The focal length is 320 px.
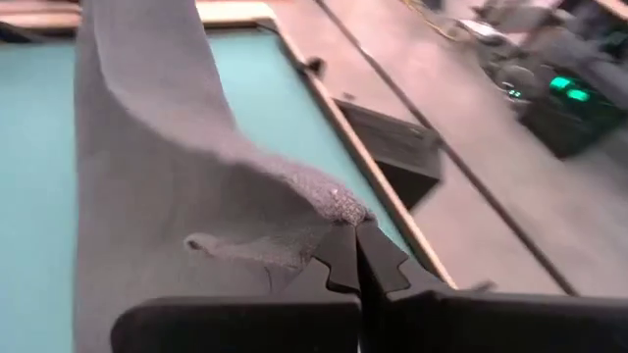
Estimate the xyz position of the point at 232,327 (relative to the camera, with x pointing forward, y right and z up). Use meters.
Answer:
(0.035, -0.009, -0.016)

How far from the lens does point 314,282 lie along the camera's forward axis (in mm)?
63

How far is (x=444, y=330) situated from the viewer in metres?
0.041

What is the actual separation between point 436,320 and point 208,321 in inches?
1.18

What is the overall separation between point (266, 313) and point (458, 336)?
2.3 centimetres

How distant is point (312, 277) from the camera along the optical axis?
0.065 meters

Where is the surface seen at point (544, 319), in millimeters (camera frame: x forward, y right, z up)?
(34, 25, -15)

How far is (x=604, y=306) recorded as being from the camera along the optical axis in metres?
0.035

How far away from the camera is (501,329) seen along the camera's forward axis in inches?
1.36

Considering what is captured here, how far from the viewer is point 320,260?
0.241 feet

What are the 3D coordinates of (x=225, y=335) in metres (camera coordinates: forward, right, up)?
(0.035, -0.010, -0.017)

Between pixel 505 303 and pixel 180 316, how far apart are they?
0.117 ft

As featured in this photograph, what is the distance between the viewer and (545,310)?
1.35 inches

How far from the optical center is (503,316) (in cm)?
3.4

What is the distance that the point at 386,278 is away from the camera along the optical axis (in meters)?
0.066
